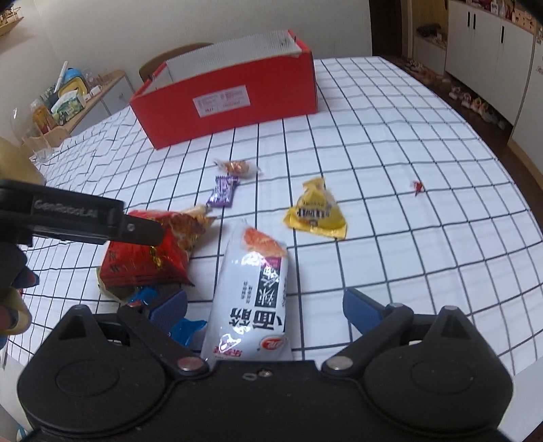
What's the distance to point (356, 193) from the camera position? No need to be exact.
25 cm.
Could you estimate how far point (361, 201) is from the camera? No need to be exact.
25 cm.
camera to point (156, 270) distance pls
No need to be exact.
19 cm.
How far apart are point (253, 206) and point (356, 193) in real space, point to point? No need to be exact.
11 cm.
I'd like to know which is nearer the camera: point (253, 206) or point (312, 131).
Point (253, 206).
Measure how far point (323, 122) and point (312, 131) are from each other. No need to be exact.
3 cm.
